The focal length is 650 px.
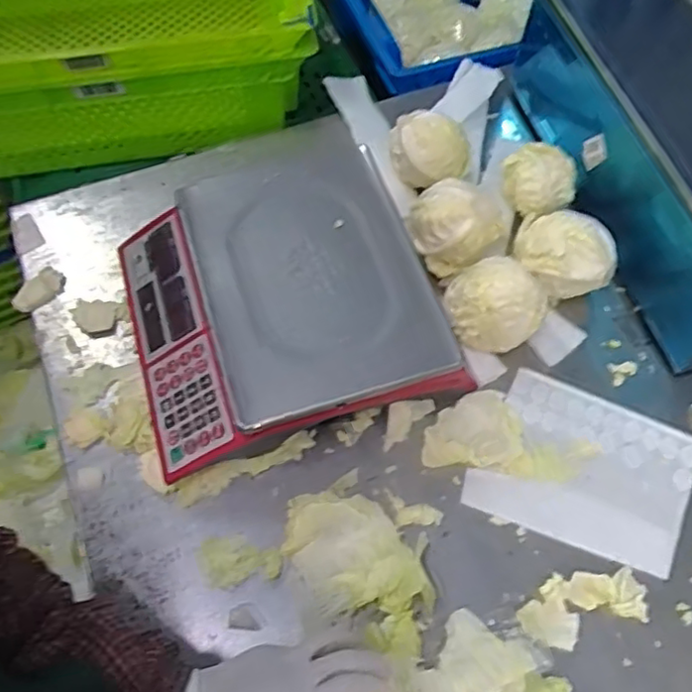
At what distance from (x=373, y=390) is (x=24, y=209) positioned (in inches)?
19.56

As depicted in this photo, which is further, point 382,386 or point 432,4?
point 432,4

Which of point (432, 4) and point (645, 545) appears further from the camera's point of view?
point (432, 4)

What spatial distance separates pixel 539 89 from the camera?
91.3cm

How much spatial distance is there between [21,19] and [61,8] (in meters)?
0.07

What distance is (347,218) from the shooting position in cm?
67.4

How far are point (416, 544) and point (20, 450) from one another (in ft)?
2.71

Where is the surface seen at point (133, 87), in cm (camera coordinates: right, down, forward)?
(-26.9, -32.7, 82.2)

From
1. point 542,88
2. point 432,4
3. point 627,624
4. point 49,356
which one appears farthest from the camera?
point 432,4

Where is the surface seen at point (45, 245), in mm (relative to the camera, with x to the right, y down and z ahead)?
(-351, -117, 759)

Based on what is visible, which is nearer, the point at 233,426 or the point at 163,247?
the point at 233,426

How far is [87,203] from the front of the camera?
0.80 meters

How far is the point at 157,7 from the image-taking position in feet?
3.35

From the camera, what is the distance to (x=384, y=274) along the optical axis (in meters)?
0.66

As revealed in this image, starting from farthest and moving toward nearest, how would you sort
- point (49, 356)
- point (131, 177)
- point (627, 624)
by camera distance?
point (131, 177)
point (49, 356)
point (627, 624)

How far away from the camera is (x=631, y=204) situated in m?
0.79

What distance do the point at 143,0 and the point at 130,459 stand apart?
746 mm

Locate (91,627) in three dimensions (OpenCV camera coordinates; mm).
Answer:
(-171, 189, 438)

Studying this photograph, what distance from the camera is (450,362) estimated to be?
23.65 inches

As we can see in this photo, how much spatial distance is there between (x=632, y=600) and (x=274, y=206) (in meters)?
0.51

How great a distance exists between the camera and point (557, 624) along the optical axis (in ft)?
1.90

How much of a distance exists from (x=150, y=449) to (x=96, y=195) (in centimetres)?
34.9

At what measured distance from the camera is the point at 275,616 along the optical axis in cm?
58.3
